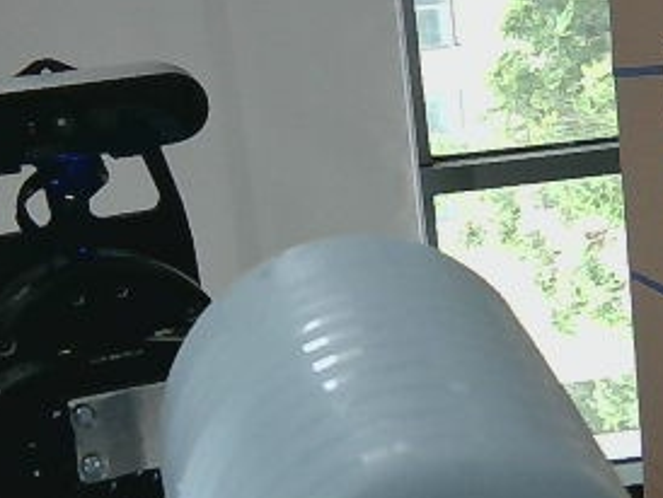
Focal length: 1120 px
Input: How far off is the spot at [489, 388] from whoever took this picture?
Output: Somewhere near 14.4 centimetres.
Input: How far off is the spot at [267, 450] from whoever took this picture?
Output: Somewhere near 14.1 centimetres.
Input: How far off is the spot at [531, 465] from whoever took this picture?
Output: Somewhere near 12.9 centimetres.
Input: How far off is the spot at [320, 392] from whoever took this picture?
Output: Somewhere near 14.5 centimetres.
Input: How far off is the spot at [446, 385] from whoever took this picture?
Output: Somewhere near 14.3 centimetres.
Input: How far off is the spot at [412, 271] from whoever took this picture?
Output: Somewhere near 17.8 centimetres.
